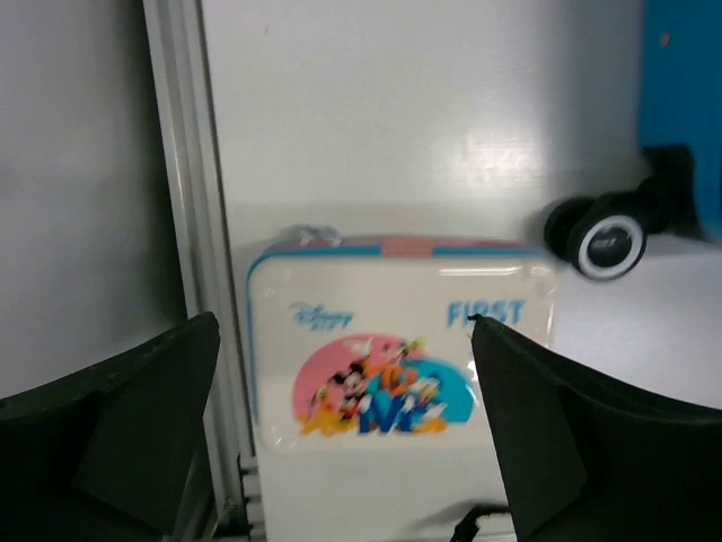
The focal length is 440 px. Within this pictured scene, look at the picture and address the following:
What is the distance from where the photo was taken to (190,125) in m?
0.334

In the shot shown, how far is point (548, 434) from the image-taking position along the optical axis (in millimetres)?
89

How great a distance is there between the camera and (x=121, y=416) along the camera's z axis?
8.9 cm

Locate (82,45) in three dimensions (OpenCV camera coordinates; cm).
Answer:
(-18.8, -15.0, 29.1)

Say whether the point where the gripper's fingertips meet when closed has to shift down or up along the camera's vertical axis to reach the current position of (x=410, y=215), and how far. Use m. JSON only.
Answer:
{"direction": "up", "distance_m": 0.063}

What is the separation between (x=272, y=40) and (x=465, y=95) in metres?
0.147

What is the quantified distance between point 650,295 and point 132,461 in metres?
0.400

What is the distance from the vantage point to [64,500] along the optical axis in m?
0.073

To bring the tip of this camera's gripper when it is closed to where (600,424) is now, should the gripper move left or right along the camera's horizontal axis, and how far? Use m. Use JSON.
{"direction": "right", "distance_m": 0.044}

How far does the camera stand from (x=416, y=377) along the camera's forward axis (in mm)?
297

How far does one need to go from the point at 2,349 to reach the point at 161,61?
0.746 feet

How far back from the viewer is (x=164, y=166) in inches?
15.11

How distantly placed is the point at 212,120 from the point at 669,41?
32.0 cm

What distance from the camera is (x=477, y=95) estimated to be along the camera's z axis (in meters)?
0.329

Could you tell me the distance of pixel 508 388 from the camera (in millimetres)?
114

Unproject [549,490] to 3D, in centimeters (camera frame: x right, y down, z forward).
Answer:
(3.8, 4.5, 8.9)

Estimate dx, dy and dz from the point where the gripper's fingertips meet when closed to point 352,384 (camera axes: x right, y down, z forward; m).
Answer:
(-0.002, 0.058, 0.149)

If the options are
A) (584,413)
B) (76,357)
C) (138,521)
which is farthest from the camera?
(76,357)

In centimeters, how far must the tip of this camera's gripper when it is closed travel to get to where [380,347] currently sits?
14.8

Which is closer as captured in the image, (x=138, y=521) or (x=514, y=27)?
(x=138, y=521)

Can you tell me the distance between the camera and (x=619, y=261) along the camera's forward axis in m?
0.314

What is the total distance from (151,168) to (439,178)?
239mm

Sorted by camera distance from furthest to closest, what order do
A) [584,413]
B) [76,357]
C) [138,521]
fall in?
[76,357]
[138,521]
[584,413]

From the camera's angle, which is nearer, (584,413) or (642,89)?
(584,413)

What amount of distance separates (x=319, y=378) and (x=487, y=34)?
274 mm

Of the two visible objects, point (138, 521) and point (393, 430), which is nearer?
point (138, 521)

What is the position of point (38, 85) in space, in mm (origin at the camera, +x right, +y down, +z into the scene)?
(-188, -107, 252)
